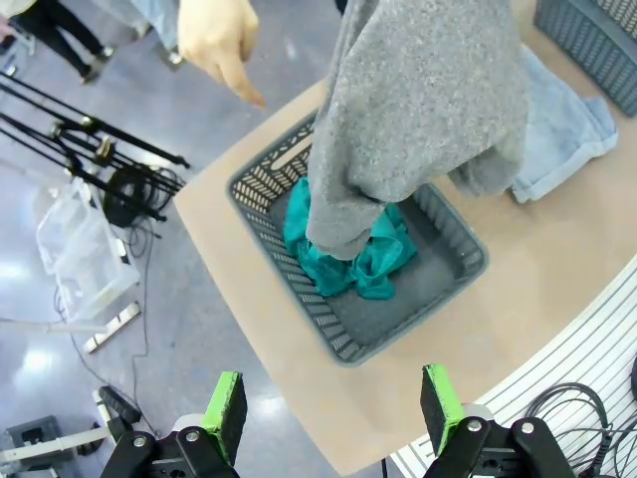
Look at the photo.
Question: Say the depth of the surface at (93, 273).
A. 334 millimetres
B. 718 millimetres
C. 3330 millimetres
D. 1547 millimetres
Answer: D. 1547 millimetres

Question: Which of these two is further from the camera: the surface at (61, 202), the surface at (567, 121)?
A. the surface at (567, 121)
B. the surface at (61, 202)
Answer: B. the surface at (61, 202)

Question: How far away from the viewer does the surface at (581, 427) sit?
A. 436 millimetres
B. 244 millimetres
Answer: A. 436 millimetres

Question: How far off is the surface at (61, 202) from the surface at (611, 268)?
A. 2034 millimetres
B. 2992 millimetres
Answer: A. 2034 millimetres

Question: Taking 35 millimetres as the threshold, is the surface at (472, 457) beyond it from the camera?
A. Yes
B. No
Answer: A. Yes

Question: depth from camera for the surface at (526, 272)
A. 887 millimetres
B. 2873 millimetres
C. 493 millimetres
D. 1596 millimetres
Answer: C. 493 millimetres

Question: camera to the surface at (611, 268) distance pls
A. 457 millimetres
B. 653 millimetres
Answer: A. 457 millimetres

